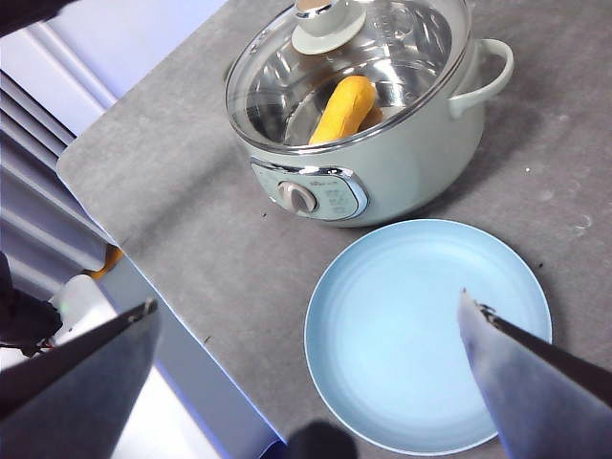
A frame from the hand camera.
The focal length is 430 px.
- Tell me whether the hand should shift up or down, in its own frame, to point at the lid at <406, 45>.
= up
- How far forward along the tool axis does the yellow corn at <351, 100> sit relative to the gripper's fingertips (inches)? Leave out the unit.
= 13.8
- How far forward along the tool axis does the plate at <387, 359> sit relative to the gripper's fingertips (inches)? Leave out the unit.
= 7.4
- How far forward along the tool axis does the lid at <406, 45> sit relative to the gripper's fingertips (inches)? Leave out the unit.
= 15.3
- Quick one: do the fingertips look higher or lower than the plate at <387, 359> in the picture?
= higher
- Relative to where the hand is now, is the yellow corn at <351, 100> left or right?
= right
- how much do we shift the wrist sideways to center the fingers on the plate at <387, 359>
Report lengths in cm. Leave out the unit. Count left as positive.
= -6.4
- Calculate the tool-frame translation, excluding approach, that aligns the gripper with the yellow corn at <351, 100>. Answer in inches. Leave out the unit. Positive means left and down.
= -1.6, -1.3
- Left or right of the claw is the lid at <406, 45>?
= right
